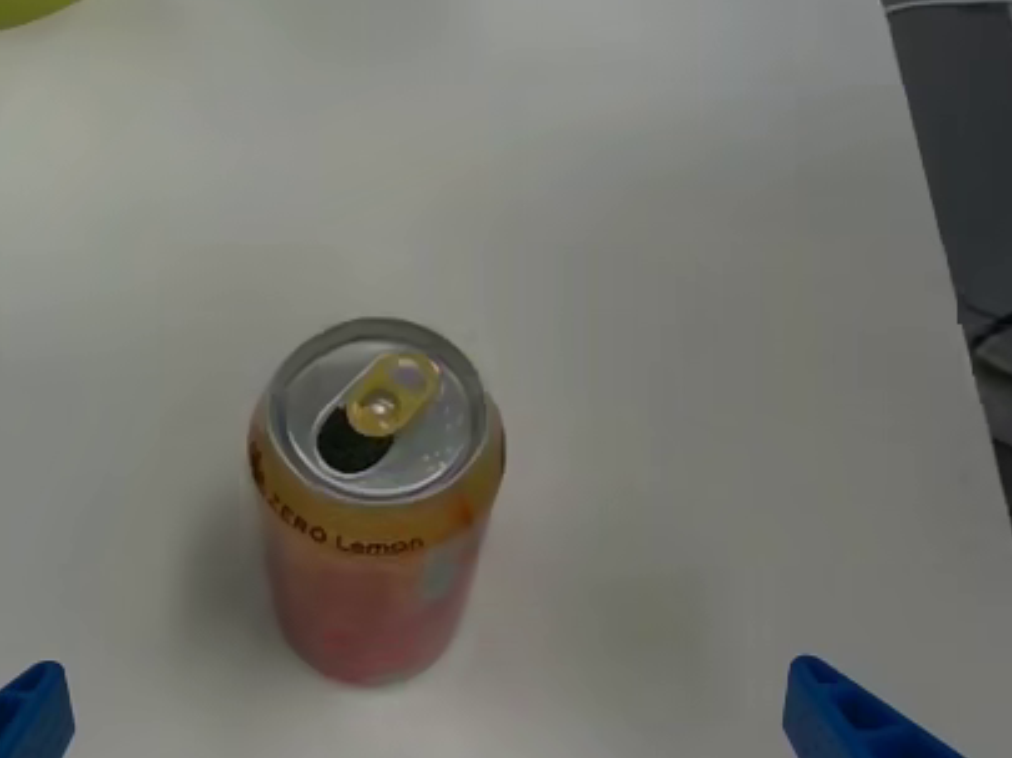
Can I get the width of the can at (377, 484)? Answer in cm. About 5.7cm, judging by the image.
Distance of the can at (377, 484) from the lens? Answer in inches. About 9.2in from the camera.
